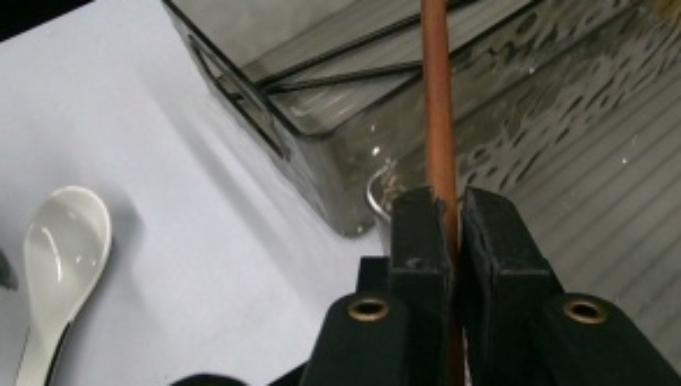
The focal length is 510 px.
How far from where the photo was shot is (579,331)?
62 millimetres

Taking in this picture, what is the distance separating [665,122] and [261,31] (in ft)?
0.790

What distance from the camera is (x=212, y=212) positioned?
0.888ft

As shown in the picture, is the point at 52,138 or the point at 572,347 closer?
the point at 572,347

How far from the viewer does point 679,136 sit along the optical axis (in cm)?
24.1

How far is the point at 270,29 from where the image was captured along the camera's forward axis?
0.326m

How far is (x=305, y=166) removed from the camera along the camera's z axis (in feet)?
0.679

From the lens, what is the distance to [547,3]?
208 mm

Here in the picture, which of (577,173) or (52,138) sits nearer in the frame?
(577,173)

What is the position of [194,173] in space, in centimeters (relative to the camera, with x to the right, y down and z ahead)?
(-7.9, -1.1, 28.8)

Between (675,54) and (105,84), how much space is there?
34.8 cm

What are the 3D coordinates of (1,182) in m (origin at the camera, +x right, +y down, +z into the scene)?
(-0.193, -0.006, 0.311)

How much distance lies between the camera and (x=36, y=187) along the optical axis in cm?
30.3

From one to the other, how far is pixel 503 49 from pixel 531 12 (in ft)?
0.062

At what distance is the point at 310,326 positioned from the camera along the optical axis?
0.737 ft

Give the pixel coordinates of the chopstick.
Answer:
[438,87]

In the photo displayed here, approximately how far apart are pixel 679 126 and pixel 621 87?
0.123ft

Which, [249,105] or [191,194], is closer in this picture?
[249,105]
